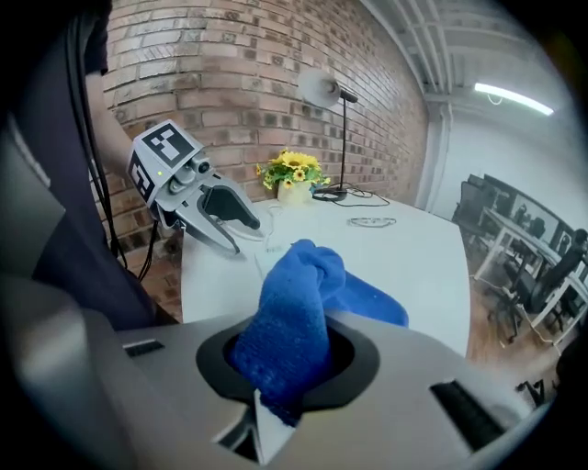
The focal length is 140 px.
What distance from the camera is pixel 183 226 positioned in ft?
0.506

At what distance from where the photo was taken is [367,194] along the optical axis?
2.102 feet

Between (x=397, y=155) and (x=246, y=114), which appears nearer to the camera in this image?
(x=246, y=114)

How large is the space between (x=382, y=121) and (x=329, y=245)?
3.838 feet

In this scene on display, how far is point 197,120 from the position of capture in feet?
0.908

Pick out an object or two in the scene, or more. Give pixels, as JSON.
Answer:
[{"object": "cloth", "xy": [287, 322]}]

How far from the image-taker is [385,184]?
1149 millimetres

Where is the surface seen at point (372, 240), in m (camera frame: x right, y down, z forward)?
(0.169, 0.016, 0.269)

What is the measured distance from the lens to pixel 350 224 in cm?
33.7

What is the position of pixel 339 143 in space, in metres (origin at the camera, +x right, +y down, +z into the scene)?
(0.240, -0.461, 0.614)

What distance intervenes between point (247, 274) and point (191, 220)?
0.345 ft

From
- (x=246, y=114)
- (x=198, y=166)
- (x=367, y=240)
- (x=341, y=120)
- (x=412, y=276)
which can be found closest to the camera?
(x=198, y=166)

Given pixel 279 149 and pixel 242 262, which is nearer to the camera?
pixel 242 262

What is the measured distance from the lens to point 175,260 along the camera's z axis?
39.1cm

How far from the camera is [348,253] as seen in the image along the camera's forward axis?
233 millimetres

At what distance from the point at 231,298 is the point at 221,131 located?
1.462ft

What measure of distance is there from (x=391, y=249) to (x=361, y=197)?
39.9 centimetres

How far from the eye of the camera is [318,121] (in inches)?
19.49
